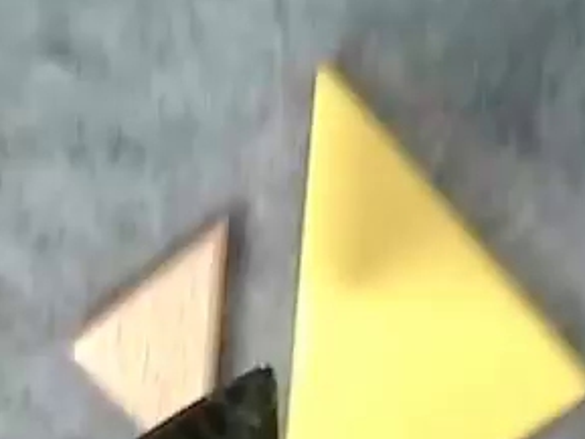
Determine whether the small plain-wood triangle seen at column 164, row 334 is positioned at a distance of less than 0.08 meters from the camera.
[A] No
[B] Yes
[A]

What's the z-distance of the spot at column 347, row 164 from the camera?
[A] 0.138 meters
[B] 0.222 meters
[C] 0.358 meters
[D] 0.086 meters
[A]

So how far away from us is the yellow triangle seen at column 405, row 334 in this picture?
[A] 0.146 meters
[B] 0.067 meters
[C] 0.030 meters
[A]

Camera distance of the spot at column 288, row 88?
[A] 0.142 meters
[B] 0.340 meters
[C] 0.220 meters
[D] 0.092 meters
[A]

